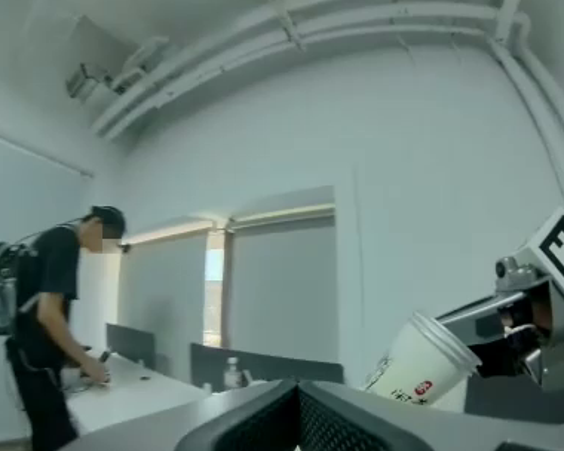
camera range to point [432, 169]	0.917m
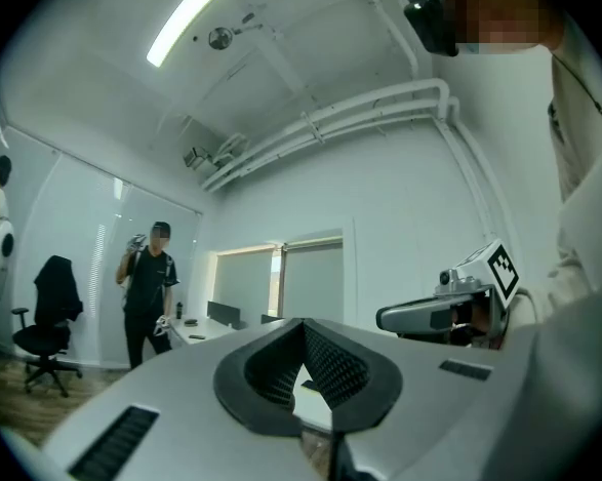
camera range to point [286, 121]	2.041m
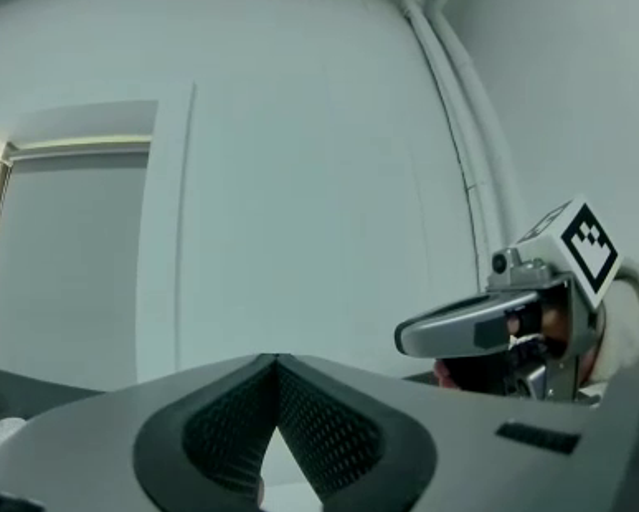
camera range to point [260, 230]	0.636m
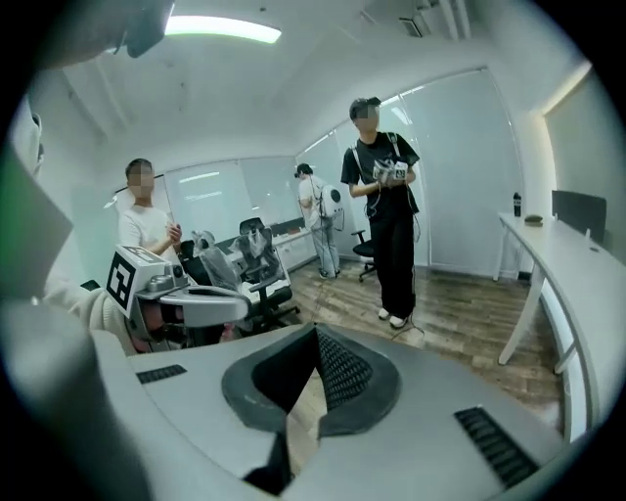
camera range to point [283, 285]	1.354m
